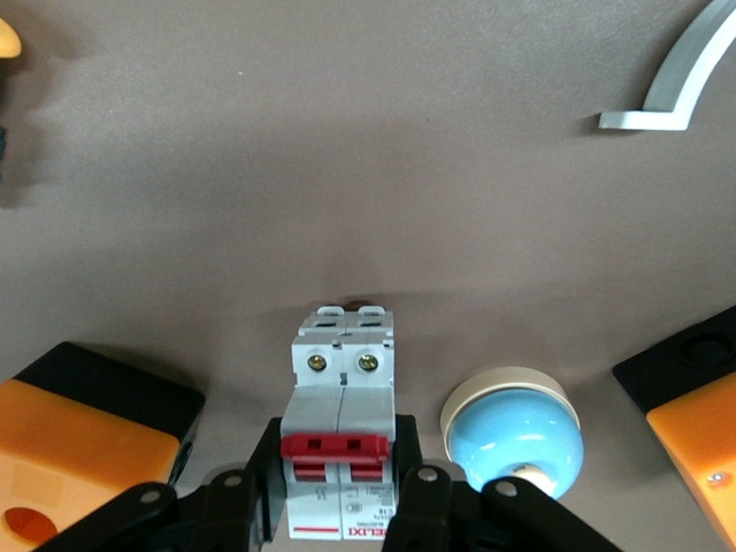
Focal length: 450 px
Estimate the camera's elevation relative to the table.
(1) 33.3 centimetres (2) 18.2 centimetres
(2) 18.2 centimetres

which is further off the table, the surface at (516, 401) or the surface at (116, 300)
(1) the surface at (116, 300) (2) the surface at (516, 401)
(2) the surface at (516, 401)

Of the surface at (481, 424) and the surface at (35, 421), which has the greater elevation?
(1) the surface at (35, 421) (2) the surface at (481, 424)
(1) the surface at (35, 421)

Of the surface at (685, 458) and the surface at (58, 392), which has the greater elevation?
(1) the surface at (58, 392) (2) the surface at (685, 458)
(2) the surface at (685, 458)

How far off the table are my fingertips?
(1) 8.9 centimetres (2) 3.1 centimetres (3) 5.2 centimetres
(3) 5.2 centimetres

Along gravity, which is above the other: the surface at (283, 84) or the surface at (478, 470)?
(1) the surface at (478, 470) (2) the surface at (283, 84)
(1) the surface at (478, 470)

